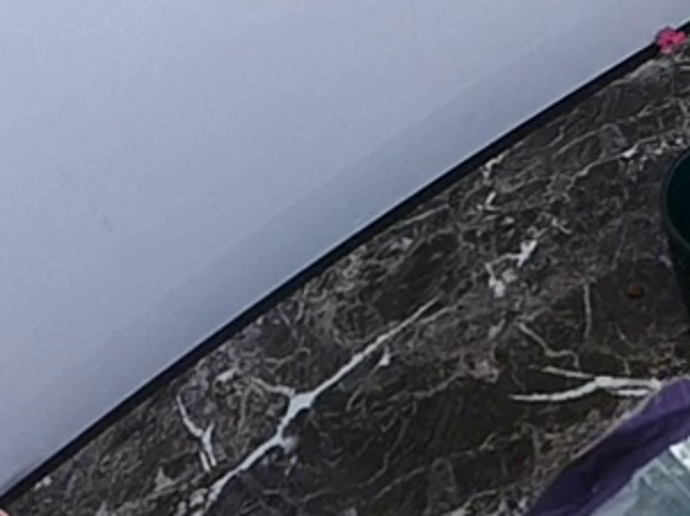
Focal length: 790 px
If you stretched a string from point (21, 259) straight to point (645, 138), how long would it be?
40.1 centimeters.
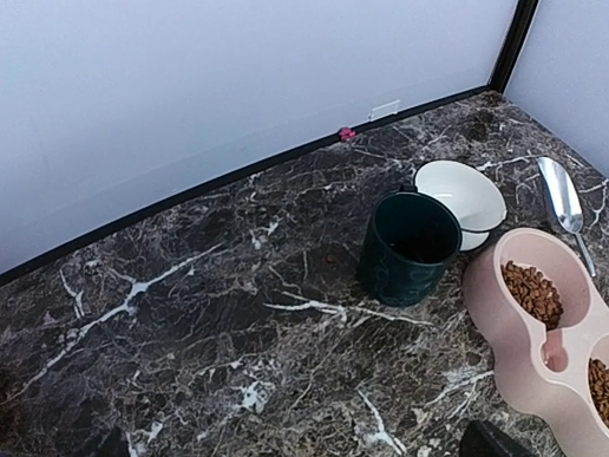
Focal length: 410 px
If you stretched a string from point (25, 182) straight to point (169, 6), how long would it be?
23.0 centimeters.
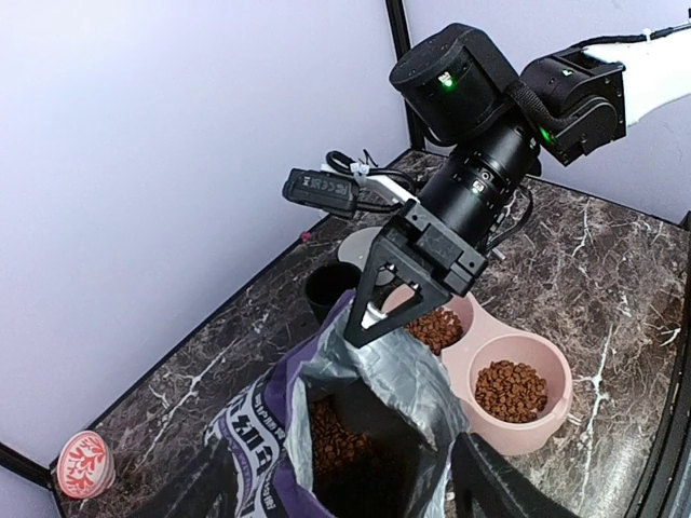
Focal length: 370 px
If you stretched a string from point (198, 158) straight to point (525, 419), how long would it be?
61.4 centimeters.
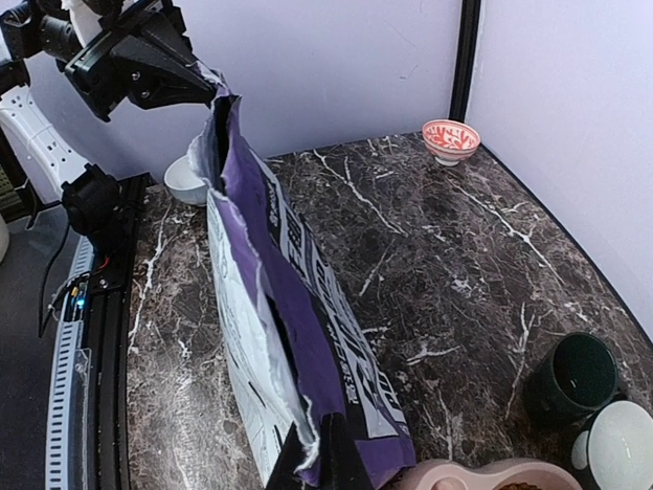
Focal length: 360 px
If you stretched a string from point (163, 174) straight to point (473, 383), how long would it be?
70.4 centimeters.
